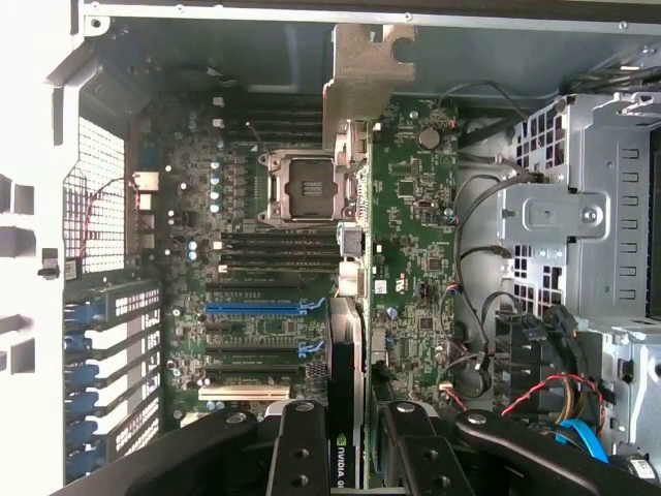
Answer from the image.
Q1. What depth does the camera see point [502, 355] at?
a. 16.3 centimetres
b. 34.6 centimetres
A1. b

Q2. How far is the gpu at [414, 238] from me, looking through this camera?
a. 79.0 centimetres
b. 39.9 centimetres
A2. b

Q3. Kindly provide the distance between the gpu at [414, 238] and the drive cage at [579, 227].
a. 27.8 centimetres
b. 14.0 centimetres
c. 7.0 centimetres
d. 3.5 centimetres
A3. b

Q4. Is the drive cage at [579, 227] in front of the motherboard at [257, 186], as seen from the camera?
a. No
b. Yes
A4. b

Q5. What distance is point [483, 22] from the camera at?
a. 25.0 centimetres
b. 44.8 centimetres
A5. a

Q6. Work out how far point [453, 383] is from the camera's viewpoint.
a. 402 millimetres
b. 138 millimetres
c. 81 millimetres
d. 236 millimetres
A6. a

